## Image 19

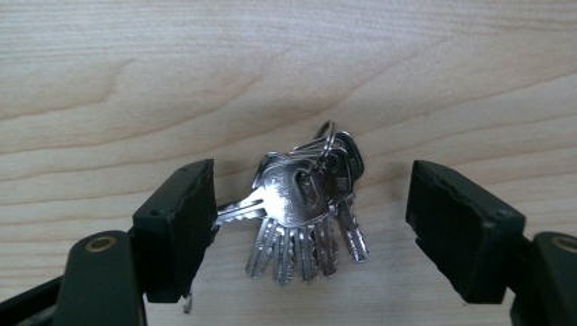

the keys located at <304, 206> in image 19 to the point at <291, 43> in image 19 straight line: 0.055 meters.
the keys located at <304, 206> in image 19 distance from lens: 0.104 meters.
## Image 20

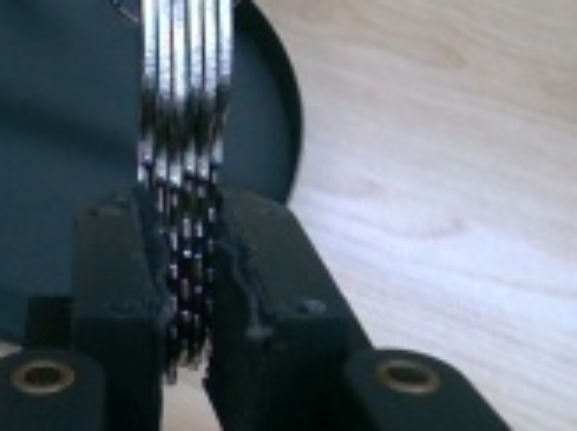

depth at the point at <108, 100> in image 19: 0.100 meters.
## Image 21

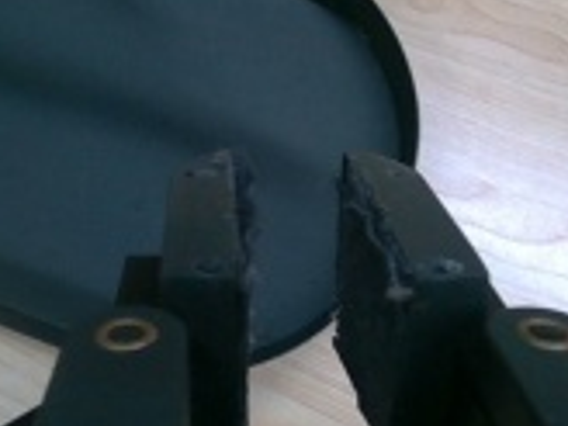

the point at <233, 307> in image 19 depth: 0.118 meters.
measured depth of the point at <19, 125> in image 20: 0.280 meters.
